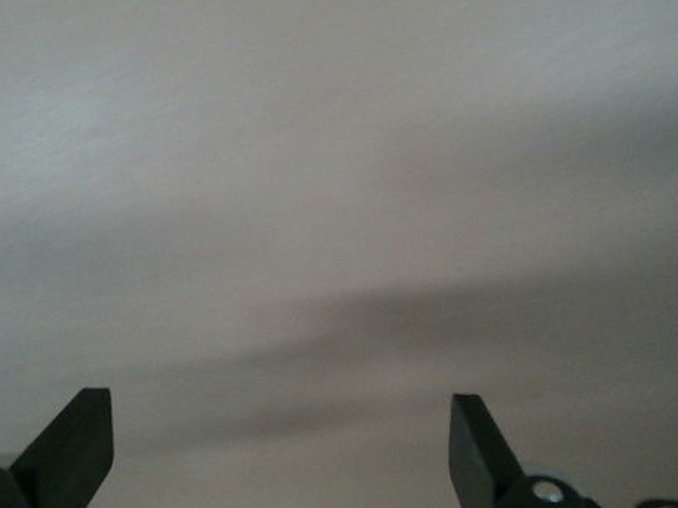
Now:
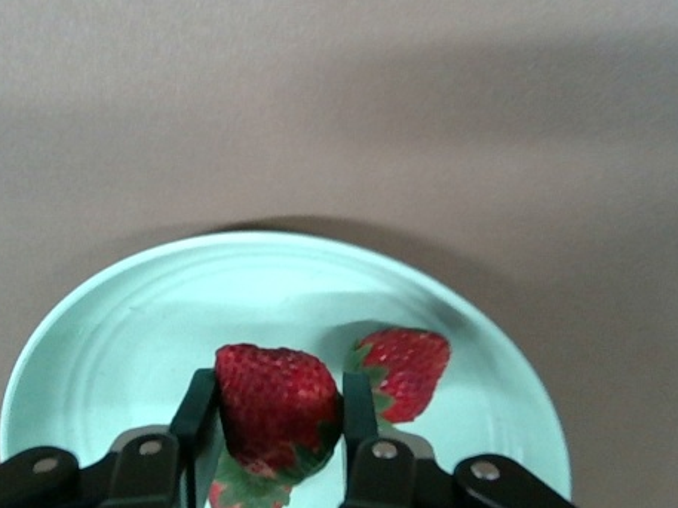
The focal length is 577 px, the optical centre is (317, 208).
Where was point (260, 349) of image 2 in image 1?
out of view
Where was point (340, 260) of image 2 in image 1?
out of view
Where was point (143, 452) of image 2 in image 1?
on the gripper
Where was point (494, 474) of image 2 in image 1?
on the gripper
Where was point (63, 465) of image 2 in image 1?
on the gripper
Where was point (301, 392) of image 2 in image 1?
out of view
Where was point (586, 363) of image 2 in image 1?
out of view
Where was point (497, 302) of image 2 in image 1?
out of view
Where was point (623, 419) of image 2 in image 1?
out of view
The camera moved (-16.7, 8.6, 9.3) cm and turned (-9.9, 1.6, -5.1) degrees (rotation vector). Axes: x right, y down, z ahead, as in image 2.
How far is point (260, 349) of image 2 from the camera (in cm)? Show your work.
In image 1: out of view, so can't triangulate
Estimated depth ≈ 14.9 cm
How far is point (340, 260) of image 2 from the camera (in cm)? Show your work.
In image 1: out of view, so can't triangulate
Estimated depth ≈ 18.6 cm
